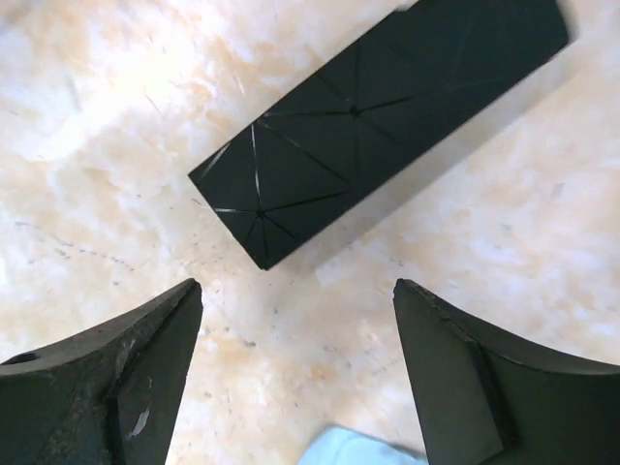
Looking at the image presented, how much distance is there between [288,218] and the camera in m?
0.16

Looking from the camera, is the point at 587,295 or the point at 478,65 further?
the point at 587,295

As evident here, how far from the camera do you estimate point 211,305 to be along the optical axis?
0.659 ft

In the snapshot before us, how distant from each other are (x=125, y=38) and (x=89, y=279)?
127 mm

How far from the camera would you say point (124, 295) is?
0.665 feet

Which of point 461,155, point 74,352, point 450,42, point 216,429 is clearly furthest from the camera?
point 216,429

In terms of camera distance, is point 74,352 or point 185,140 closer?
point 74,352

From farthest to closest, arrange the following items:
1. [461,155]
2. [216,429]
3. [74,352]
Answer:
[216,429], [461,155], [74,352]

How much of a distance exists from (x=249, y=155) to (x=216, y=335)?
102mm

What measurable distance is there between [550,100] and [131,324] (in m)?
0.20

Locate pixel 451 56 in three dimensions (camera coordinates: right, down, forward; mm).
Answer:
(56, -70, 147)

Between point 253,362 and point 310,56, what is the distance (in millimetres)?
160

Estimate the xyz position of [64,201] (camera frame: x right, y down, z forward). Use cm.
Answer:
(-13.0, -1.8, 19.9)

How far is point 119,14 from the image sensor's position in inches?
7.44

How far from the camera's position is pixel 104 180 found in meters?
0.20

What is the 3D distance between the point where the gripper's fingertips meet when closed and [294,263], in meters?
0.05

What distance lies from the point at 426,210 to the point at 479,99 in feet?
0.19

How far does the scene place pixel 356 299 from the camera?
0.20 metres

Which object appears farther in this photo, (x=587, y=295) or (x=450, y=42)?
(x=587, y=295)

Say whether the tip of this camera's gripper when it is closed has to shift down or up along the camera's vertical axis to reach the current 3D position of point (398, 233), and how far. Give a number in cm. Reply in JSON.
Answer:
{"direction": "up", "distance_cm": 2.1}

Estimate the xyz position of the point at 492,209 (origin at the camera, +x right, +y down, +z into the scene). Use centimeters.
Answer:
(9.2, -1.3, 18.9)

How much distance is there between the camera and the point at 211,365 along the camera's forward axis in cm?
20.4

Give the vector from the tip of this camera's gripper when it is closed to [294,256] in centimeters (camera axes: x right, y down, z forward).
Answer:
(-0.4, -1.0, 4.7)

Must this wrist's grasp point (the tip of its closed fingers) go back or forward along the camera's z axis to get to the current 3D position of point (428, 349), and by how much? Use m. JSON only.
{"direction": "back", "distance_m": 0.038}

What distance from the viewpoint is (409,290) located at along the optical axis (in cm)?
13.2

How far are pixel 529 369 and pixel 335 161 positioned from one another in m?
0.11

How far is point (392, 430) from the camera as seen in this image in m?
0.20
